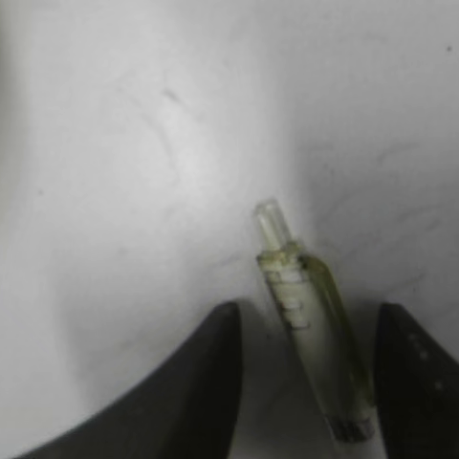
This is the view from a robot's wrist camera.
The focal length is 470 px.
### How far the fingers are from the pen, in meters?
0.006

